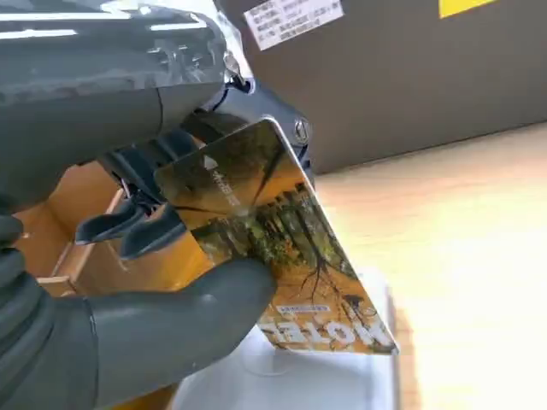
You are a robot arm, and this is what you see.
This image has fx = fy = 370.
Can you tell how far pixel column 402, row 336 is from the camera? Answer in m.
About 0.175 m
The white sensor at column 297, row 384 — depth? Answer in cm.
About 13.8 cm
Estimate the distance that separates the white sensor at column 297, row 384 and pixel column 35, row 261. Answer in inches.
About 7.3 in
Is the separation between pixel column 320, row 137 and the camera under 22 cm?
Nope
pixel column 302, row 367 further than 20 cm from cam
Nope
